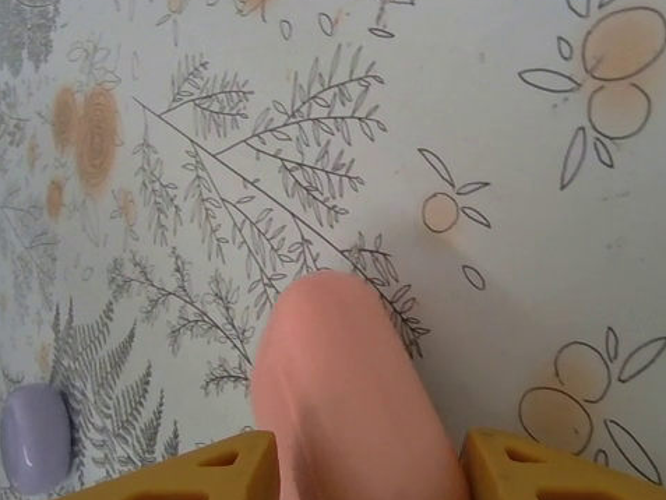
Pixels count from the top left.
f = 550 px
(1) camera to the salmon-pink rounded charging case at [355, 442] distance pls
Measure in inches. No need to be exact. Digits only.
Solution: 4
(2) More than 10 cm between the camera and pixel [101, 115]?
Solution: yes
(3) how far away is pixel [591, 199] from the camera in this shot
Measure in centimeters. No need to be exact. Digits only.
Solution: 9
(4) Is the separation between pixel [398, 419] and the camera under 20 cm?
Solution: yes
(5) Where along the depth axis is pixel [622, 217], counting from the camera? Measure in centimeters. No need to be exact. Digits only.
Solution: 8
